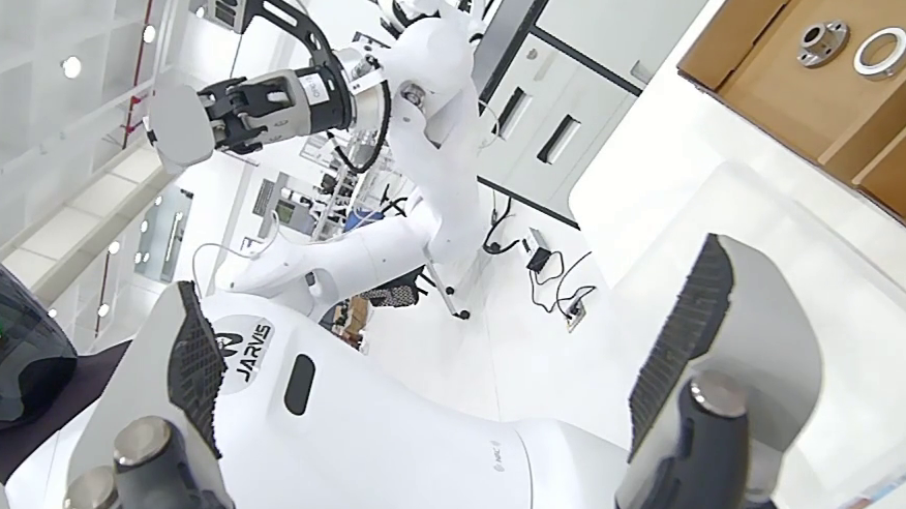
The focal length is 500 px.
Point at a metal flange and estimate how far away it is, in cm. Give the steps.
Pixel: (820, 41)
Edge pixels: (801, 62), (842, 21)
Span in pixels = √((842 - 801)² + (62 - 21)²) = 58 px
Real span ≈ 5.7 cm
Distance = focal length · real span / span in pixels = 500 · 5.7 / 58 = 49.1 cm
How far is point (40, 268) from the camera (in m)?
3.904
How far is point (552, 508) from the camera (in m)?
0.502
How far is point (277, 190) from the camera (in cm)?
520.0
